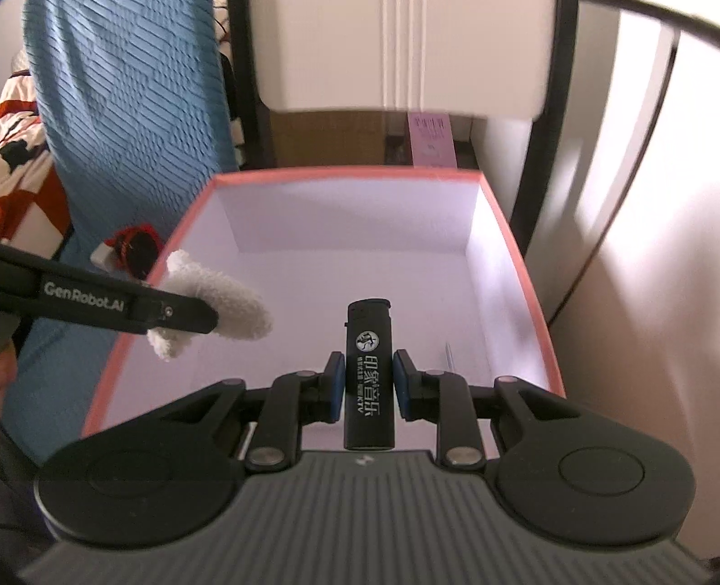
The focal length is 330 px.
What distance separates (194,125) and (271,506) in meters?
0.39

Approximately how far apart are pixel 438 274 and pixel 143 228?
1.297 ft

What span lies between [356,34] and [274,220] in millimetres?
230

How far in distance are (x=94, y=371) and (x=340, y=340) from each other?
31.0 cm

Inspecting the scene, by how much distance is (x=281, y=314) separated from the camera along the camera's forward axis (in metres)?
0.36

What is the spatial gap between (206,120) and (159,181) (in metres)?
0.13

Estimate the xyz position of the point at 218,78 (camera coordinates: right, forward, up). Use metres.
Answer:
(-0.154, 0.284, 0.227)

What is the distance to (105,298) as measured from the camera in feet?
0.30

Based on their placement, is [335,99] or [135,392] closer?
[135,392]

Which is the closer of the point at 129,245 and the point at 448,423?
the point at 448,423

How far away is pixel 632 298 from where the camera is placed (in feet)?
0.85

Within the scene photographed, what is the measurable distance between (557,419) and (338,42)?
33.1cm

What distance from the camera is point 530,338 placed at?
8.54 inches

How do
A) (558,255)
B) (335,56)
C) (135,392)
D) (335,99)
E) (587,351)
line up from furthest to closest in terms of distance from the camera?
(558,255) → (587,351) → (335,99) → (335,56) → (135,392)

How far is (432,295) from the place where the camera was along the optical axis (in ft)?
1.22

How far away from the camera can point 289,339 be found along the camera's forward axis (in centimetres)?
34.3

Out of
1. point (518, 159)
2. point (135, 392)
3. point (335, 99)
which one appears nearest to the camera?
point (135, 392)

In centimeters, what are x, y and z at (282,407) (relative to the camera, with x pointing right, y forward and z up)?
(-1.8, 7.5, -2.8)

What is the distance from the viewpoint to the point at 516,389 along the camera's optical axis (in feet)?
0.27

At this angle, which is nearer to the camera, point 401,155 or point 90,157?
point 90,157

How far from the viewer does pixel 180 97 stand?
0.29 metres

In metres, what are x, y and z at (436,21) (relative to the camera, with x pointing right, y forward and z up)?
(0.069, 0.227, 0.247)

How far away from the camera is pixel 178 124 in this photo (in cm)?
31.2
